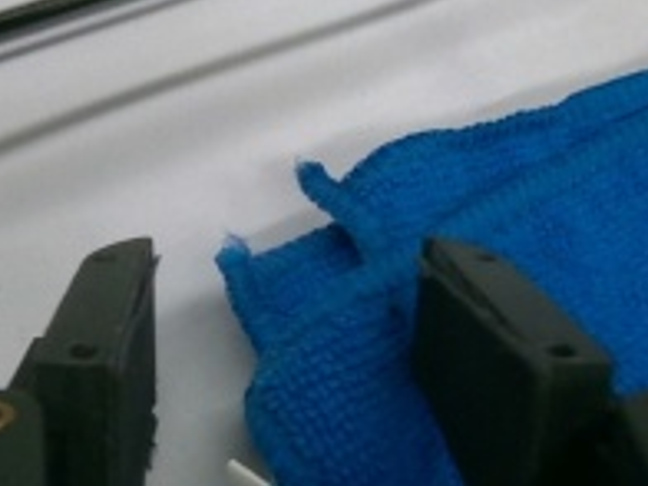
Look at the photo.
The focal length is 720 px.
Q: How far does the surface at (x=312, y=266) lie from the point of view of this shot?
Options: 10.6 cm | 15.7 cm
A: 10.6 cm
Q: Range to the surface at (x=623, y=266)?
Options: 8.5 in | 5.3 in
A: 5.3 in
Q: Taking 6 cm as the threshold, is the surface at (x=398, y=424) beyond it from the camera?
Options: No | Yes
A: Yes
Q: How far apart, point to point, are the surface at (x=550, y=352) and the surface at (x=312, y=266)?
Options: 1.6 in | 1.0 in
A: 1.6 in
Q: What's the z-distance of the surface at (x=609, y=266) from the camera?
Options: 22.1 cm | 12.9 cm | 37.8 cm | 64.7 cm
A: 12.9 cm
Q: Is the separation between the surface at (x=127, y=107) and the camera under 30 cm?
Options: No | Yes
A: Yes
